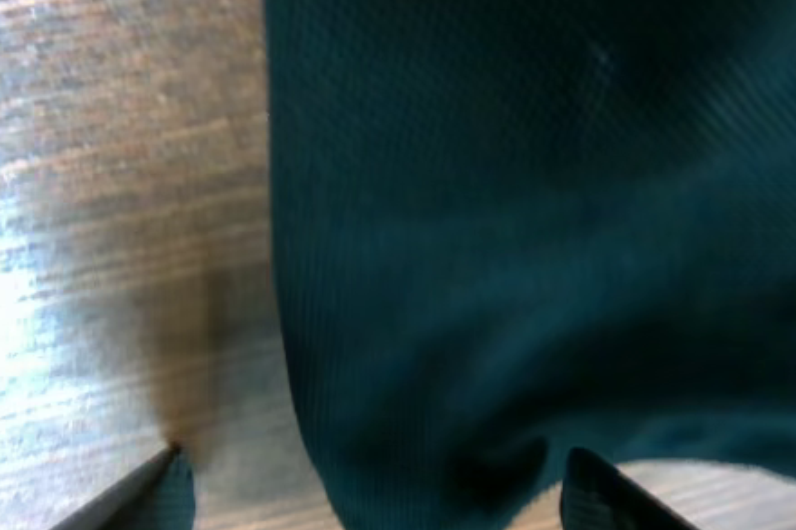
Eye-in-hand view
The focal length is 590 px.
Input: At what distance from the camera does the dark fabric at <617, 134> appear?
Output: 6.8 centimetres.
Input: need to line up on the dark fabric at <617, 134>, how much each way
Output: 2.8 centimetres to the right and 5.6 centimetres up.
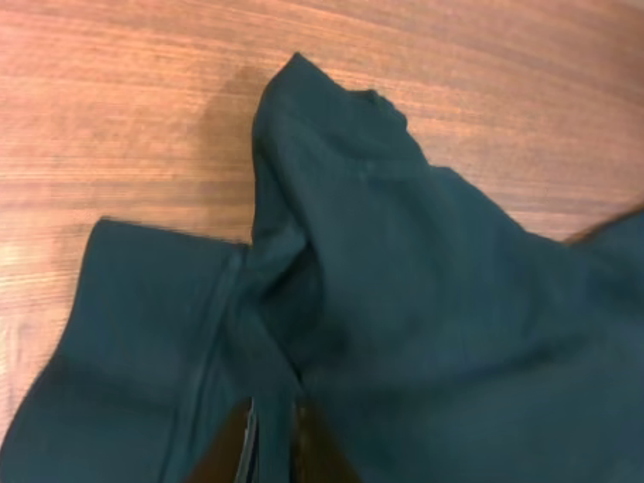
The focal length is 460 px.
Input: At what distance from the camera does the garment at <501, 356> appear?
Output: 28.6 centimetres.
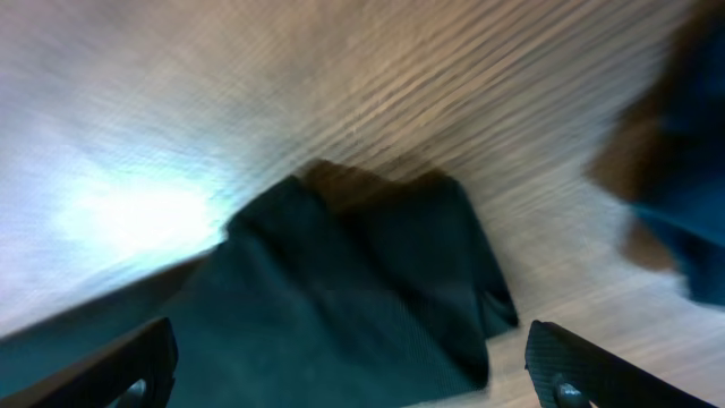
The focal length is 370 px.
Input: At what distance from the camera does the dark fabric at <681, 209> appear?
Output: 10.8 centimetres.
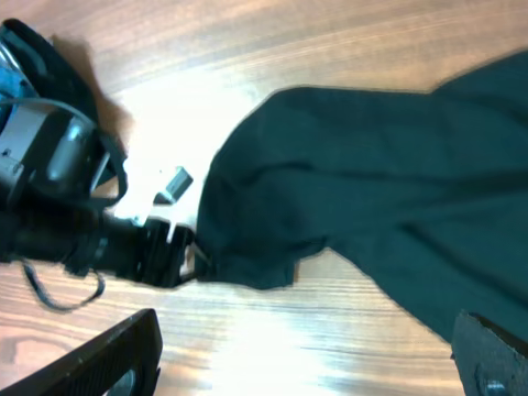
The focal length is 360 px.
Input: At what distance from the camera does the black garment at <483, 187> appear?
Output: 34.3 centimetres.
